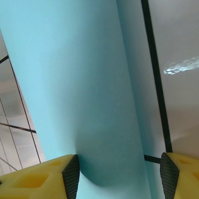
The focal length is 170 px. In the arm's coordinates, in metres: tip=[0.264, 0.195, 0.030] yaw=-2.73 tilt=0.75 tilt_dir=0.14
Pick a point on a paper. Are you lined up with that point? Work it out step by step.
Paper: at (86, 88)
Going straight down, the gripper lands at: (119, 162)
Gap right in the image ~ -0.009 m
Gap up in the image ~ 0.042 m
Image right, in the arm's axes = (cos(yaw), sin(yaw)) = (cos(-2.73), sin(-2.73)) = (-0.916, -0.400)
Image up, in the arm's axes = (-sin(yaw), cos(yaw)) = (0.400, -0.916)
Move = gap right * image right + gap up * image up = -0.009 * (-0.916, -0.400) + 0.042 * (0.400, -0.916) = (0.025, -0.035) m
Goal = tip + move = (0.264, 0.195) + (0.025, -0.035) = (0.289, 0.160) m
Distance to move = sqrt(0.025**2 + (-0.035)**2) = 0.043 m
Lined up (within 0.02 m)? 0.043 >= 0.02, so no
